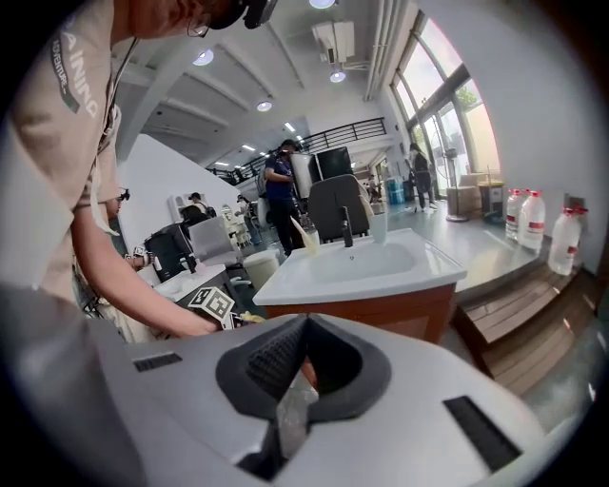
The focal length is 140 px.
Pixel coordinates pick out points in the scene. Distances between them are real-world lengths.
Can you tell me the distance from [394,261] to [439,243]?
1477 millimetres

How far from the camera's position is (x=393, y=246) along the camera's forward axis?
510 millimetres

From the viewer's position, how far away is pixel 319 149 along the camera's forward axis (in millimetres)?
5382

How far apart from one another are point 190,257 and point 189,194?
3.113 m

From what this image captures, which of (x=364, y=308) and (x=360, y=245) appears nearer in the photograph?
(x=364, y=308)

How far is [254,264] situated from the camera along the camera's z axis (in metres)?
1.098

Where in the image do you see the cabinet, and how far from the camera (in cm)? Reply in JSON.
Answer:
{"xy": [382, 310], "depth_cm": 34.9}

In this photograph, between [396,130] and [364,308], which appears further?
[396,130]

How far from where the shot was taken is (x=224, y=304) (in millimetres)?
306

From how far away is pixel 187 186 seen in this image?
2.852m

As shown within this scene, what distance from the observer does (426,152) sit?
3.059 meters

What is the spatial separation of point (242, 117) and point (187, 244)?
6030 mm

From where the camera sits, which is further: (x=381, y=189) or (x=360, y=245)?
(x=381, y=189)

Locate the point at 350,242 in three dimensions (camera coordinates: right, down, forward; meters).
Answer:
(0.192, -0.008, 0.629)

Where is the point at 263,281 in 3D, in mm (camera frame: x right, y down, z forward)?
(-375, 312, 1145)

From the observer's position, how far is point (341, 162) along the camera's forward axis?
4.621 ft

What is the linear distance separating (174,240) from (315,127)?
626.0 centimetres

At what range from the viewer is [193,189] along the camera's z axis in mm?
3022
